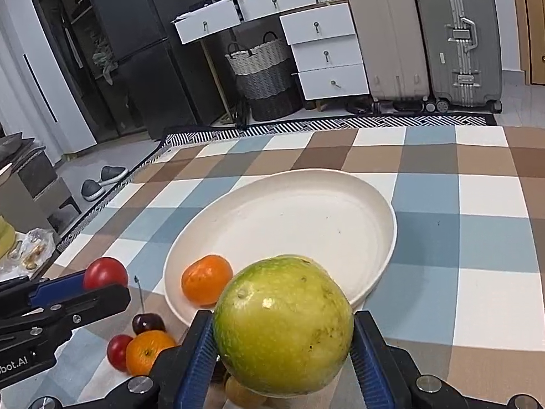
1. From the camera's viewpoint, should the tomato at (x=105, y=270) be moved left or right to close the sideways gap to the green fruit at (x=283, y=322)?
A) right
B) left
A
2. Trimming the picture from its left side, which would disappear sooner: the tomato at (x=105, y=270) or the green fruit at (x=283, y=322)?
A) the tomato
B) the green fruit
A
